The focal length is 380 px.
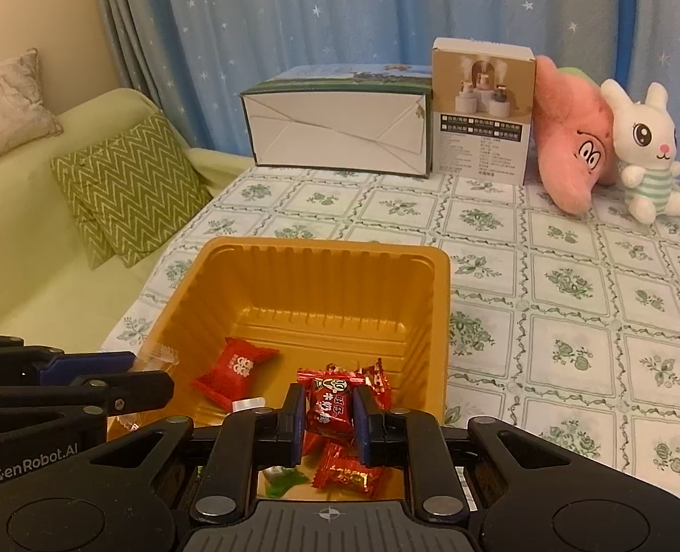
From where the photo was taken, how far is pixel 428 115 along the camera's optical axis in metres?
0.466

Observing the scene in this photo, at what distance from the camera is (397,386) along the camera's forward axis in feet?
0.948

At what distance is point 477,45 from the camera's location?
0.430 m

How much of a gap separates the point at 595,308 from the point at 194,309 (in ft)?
1.221

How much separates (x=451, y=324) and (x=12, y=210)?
4.006ft

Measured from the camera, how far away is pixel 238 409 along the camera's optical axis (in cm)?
26.0

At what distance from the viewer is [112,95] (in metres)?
1.098

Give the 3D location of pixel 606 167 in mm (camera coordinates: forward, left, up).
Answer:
(444, -379, 161)

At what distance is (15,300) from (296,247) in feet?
3.811

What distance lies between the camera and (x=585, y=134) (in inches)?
16.60

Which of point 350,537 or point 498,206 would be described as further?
point 498,206

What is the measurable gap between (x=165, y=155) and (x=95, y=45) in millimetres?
676

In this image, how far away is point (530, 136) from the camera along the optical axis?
19.27 inches

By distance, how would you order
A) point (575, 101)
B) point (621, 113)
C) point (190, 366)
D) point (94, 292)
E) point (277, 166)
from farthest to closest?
1. point (94, 292)
2. point (277, 166)
3. point (575, 101)
4. point (621, 113)
5. point (190, 366)

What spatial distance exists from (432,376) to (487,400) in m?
0.084

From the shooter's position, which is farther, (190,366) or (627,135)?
(627,135)

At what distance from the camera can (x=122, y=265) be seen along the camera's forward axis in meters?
1.029

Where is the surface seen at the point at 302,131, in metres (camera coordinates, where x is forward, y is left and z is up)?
(0.540, 0.053, 0.212)

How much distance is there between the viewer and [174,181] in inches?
43.54

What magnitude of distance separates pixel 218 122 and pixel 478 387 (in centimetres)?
122.2

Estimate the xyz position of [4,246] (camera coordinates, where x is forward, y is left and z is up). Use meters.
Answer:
(0.850, 1.016, 0.112)

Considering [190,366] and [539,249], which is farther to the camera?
[539,249]

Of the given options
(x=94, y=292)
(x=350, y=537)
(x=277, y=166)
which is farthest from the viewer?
(x=94, y=292)
